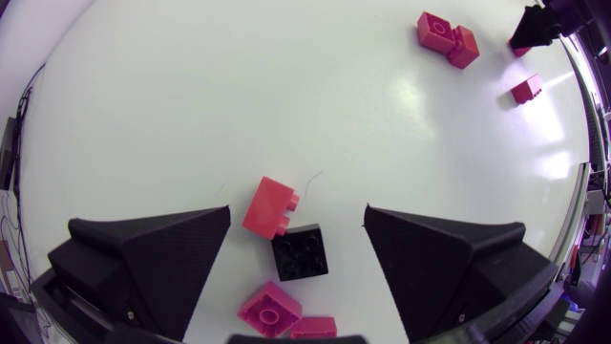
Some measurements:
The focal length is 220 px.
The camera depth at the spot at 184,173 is 152 mm.
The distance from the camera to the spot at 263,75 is 162 mm.
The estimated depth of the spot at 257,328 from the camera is 112 mm.
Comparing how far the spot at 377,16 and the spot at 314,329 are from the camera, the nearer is the spot at 314,329.
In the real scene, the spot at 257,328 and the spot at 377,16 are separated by 281 mm, point to point.
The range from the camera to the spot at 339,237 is 141 mm.
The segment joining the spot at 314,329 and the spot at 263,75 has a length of 192 mm.
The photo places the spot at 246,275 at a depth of 139 mm.
